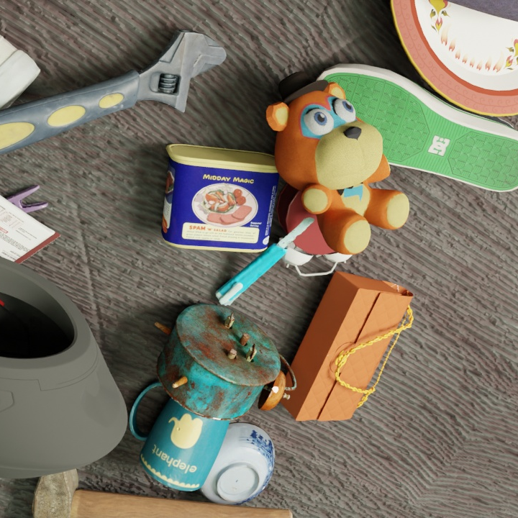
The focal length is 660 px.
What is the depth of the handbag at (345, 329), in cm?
76.9
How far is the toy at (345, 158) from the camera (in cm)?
62.7
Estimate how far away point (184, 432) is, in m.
0.706
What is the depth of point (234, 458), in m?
0.785
